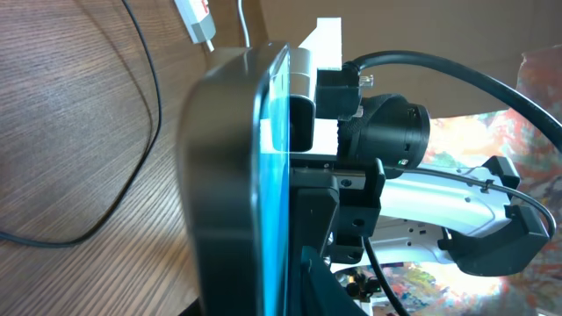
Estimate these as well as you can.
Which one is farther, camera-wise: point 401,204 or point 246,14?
point 246,14
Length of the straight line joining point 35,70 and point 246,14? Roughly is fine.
53 cm
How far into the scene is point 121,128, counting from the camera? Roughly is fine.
31 cm
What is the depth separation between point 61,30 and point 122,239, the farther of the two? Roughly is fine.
5 cm
